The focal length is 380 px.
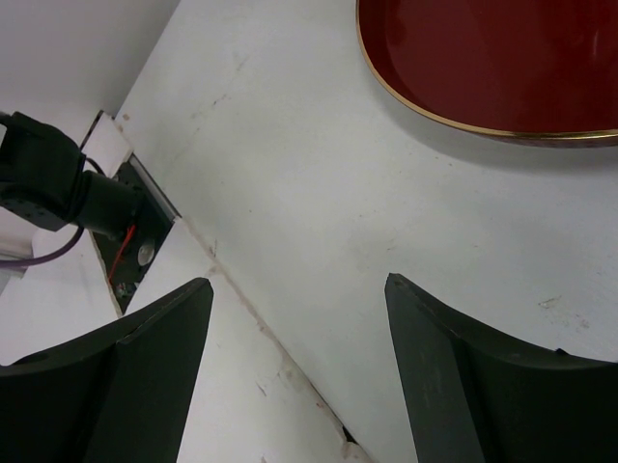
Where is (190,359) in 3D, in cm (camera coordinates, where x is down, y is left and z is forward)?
(4.0, 3.9, 12.3)

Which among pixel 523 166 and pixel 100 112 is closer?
pixel 523 166

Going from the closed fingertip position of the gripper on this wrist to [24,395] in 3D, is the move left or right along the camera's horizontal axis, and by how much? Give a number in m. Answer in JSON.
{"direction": "left", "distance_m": 0.036}

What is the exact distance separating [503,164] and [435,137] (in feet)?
0.15

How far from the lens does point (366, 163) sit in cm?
25.5

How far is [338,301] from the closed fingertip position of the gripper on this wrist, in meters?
0.09

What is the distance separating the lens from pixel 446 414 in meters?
0.08

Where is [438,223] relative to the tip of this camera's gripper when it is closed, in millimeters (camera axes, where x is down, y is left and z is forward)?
(-26, -76, 61)

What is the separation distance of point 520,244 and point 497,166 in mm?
45

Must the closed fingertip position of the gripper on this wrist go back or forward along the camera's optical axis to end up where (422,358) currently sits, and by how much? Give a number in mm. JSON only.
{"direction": "back", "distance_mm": 48}

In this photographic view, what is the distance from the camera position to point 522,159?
7.55 inches

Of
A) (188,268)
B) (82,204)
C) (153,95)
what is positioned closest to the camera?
(188,268)

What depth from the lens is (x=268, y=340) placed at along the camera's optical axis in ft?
0.85

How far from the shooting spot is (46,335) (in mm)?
517

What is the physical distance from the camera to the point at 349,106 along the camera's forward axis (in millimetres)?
281

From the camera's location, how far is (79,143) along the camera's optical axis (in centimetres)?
65.7

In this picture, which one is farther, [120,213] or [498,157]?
[120,213]

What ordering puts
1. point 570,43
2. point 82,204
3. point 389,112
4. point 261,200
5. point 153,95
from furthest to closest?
1. point 153,95
2. point 82,204
3. point 261,200
4. point 389,112
5. point 570,43

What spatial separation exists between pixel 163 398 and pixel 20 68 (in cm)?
67.9

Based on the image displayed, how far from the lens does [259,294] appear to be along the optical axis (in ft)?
0.93

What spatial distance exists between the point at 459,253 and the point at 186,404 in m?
0.15

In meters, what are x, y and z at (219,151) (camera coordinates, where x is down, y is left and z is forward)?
(-0.082, 0.090, 0.377)

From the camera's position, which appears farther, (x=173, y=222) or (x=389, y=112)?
(x=173, y=222)

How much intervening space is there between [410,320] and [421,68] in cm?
19.0

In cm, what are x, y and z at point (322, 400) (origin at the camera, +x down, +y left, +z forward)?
(9.7, -0.7, 22.2)

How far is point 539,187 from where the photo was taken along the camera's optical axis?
0.18m

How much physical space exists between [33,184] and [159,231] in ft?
0.38
